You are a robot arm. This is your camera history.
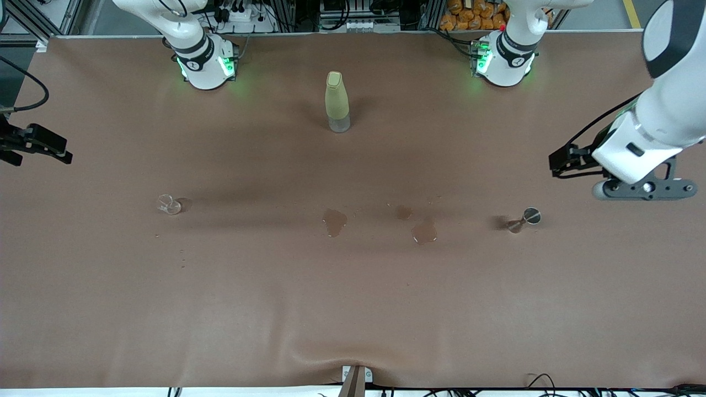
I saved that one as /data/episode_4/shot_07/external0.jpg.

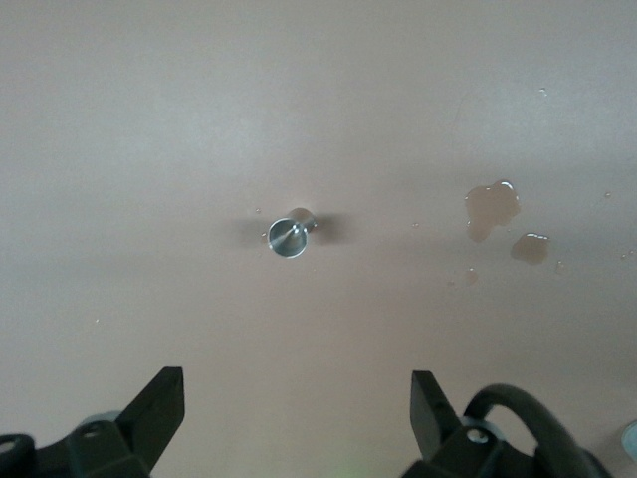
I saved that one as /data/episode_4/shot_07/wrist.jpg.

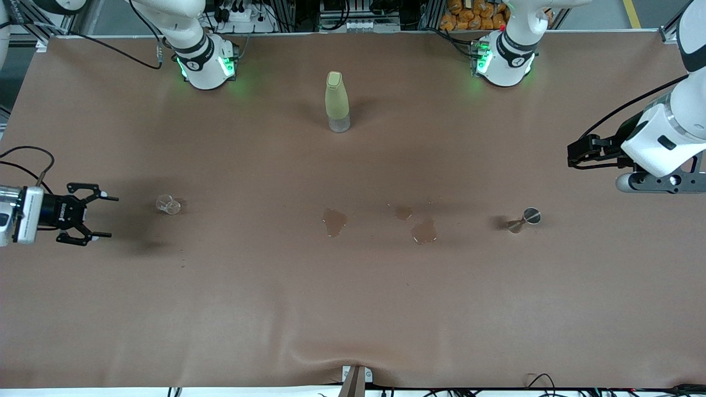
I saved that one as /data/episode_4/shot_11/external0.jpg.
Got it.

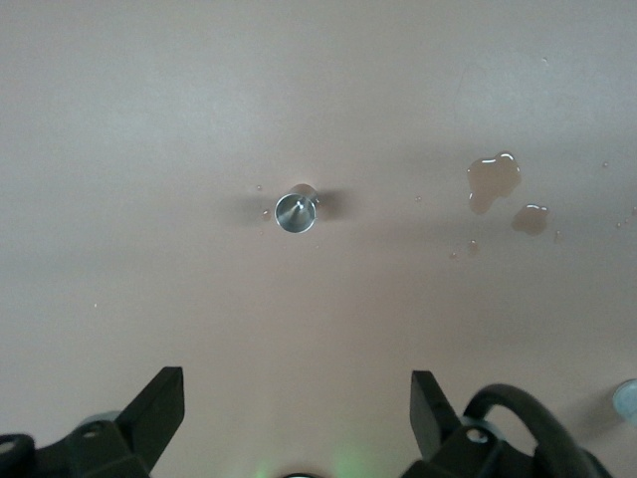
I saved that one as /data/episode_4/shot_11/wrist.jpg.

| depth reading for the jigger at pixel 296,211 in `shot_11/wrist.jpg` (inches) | 18 |
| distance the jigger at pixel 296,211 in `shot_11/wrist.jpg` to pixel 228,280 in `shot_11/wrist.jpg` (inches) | 8 |
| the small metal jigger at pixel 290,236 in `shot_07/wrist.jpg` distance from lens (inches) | 19 |
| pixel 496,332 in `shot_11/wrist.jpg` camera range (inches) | 25 |
